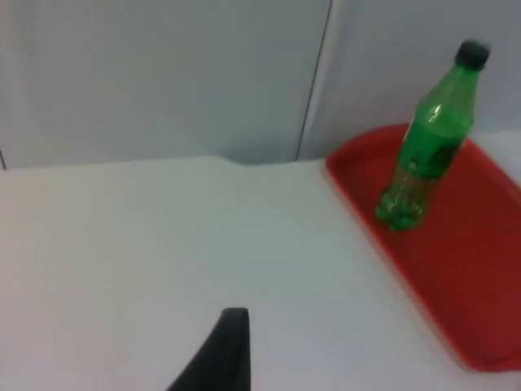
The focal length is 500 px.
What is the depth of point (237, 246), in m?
0.615
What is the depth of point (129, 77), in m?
0.599
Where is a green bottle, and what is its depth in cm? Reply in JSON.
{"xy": [423, 147], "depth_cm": 56.3}
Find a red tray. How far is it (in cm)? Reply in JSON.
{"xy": [464, 270], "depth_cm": 63.2}
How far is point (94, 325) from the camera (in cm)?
51.6
